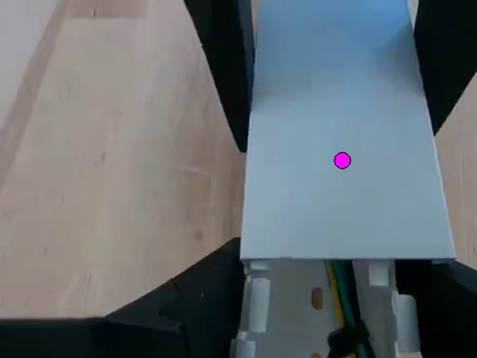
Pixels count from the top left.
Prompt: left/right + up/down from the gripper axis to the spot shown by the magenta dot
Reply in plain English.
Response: For the TCP to aim directly at the spot shown by the magenta dot, the required in-plane correction is 0.5 centimetres right and 3.5 centimetres up.

